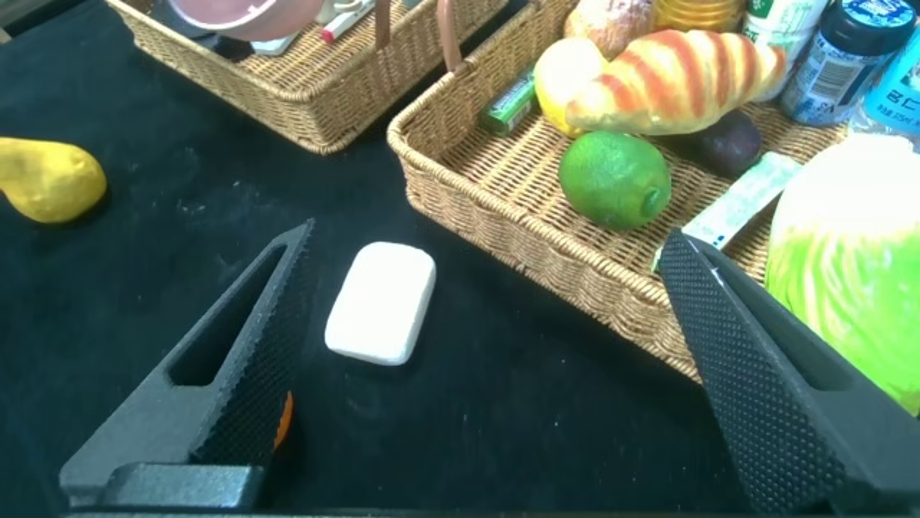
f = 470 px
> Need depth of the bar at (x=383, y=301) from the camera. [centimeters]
Maybe 32.3cm.
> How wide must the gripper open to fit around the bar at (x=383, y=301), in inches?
I'd put it at 2.5in.
